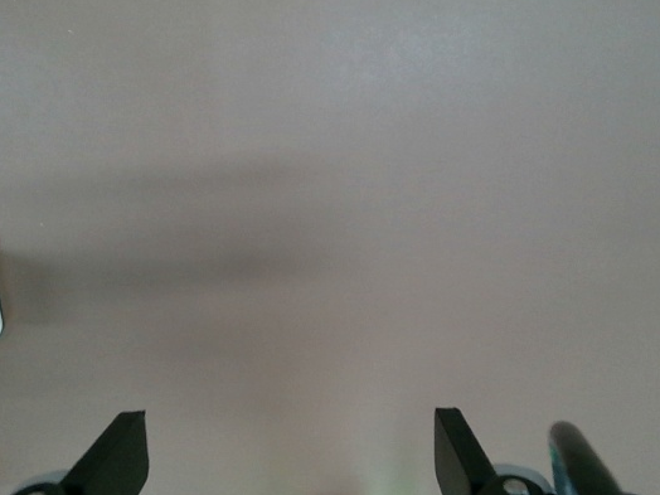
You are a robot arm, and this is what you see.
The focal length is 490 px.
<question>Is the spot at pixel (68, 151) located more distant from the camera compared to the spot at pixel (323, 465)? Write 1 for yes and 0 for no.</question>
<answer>0</answer>
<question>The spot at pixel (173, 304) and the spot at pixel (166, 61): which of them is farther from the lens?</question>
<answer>Checking the spot at pixel (173, 304) against the spot at pixel (166, 61), the farther from the camera turns out to be the spot at pixel (173, 304).</answer>
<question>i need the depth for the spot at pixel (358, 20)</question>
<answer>The depth of the spot at pixel (358, 20) is 20.5 inches.</answer>
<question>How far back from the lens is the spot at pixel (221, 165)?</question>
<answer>The z-distance from the camera to the spot at pixel (221, 165) is 22.1 inches.</answer>
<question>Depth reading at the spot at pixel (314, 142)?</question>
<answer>The spot at pixel (314, 142) lies at roughly 21.9 inches from the camera.</answer>
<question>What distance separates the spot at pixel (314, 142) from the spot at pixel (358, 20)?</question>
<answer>Measured in 3D, the distance from the spot at pixel (314, 142) to the spot at pixel (358, 20) is 5.5 inches.</answer>
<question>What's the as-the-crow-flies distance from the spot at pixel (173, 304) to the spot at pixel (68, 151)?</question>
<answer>The Euclidean distance from the spot at pixel (173, 304) to the spot at pixel (68, 151) measures 8.5 inches.</answer>
